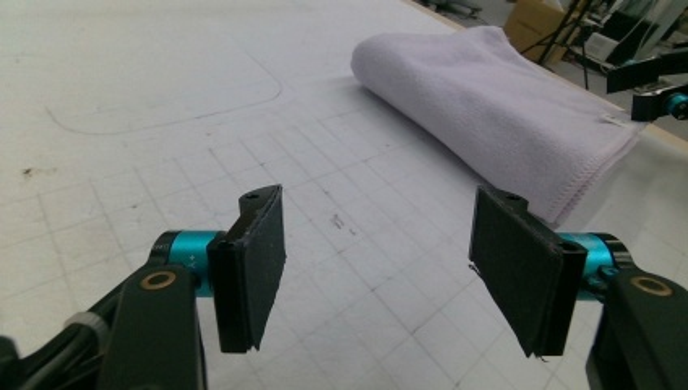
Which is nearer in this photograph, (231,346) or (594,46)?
(231,346)

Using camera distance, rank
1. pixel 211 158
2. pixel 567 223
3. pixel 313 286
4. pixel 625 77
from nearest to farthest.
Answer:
1. pixel 313 286
2. pixel 211 158
3. pixel 567 223
4. pixel 625 77

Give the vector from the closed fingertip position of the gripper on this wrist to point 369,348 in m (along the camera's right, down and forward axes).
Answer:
(0.000, 0.053, 0.025)

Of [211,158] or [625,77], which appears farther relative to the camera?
[625,77]

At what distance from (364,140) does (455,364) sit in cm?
14.9

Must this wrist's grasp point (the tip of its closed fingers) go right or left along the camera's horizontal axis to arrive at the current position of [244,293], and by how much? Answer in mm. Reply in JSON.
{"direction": "left", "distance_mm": 30}

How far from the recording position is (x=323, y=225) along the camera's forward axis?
0.587 feet

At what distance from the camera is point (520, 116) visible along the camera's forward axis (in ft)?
0.72

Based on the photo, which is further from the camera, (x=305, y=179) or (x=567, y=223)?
(x=567, y=223)

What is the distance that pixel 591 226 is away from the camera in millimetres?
229

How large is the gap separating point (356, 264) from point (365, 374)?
0.05 metres

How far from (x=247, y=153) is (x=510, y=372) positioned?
0.17 meters

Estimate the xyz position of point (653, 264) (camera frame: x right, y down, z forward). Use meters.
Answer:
(0.190, 0.042, 0.215)

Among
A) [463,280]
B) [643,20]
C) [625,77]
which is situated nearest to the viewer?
[463,280]

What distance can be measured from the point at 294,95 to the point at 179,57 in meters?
0.09

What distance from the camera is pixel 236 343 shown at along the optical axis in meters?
0.07

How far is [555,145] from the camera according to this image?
204 mm

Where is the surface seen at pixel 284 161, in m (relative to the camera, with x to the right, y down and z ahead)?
(-0.035, -0.020, 0.207)

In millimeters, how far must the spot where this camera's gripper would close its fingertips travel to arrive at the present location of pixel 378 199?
89

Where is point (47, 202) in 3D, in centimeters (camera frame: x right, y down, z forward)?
(-13.0, 0.3, 15.3)

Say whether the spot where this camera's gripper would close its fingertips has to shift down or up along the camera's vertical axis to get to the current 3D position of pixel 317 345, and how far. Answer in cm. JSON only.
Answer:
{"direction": "down", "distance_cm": 5.0}

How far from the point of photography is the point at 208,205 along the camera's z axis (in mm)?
172

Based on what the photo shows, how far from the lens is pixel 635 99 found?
273 mm

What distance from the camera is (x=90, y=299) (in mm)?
128

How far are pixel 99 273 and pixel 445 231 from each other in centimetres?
16.2

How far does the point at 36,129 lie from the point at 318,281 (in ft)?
0.55

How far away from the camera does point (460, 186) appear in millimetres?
229
